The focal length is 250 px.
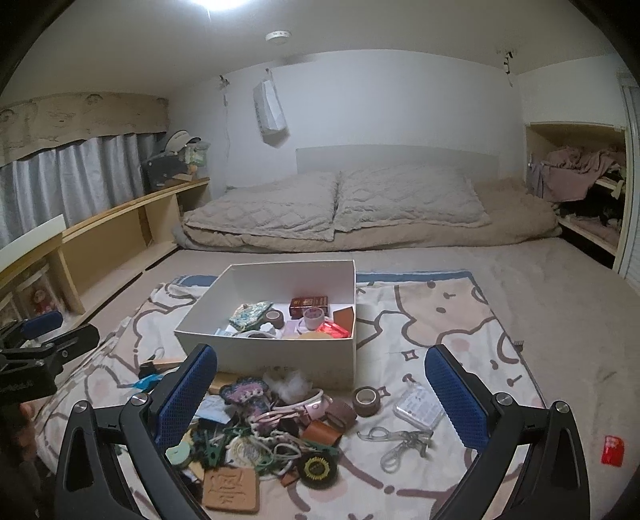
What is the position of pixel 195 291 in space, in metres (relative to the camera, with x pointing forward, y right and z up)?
(0.654, -0.371, -0.049)

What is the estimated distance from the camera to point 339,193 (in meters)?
1.041

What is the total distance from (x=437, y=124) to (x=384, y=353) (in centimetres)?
121.3

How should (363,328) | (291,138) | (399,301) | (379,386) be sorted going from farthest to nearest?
(291,138)
(399,301)
(363,328)
(379,386)

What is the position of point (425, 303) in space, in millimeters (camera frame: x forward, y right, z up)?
(544, 244, -67)

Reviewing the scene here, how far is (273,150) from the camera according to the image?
3.934 ft

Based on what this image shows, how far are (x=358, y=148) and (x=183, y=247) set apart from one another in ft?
3.302

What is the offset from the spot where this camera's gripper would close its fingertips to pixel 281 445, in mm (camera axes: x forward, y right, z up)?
(125, -52, -178)

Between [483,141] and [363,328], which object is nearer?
[363,328]

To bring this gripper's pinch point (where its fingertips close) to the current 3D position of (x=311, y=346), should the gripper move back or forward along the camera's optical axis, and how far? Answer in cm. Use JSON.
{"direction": "forward", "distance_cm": 19.8}

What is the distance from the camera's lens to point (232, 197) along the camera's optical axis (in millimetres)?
1109

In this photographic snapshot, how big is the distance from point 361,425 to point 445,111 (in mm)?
1405

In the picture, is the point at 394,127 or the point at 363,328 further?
the point at 394,127

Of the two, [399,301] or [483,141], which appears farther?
[483,141]

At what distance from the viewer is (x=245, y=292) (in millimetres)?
611

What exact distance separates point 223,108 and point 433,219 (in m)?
1.259

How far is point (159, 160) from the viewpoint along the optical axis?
3.393 ft

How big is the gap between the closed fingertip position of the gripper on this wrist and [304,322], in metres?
0.410

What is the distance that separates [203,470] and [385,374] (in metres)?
0.321

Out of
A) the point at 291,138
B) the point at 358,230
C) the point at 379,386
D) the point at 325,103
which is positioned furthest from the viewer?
the point at 291,138

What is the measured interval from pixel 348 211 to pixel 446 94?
0.897m

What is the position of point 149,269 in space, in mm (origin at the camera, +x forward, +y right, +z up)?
(876, -748, 23)

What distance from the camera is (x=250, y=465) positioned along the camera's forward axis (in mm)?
237

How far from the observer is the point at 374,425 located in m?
0.296

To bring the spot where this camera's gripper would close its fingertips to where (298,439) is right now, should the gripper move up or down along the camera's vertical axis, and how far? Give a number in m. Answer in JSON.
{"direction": "down", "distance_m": 0.186}

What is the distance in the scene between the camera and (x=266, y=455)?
0.828 feet

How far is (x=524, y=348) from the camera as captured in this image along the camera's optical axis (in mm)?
360
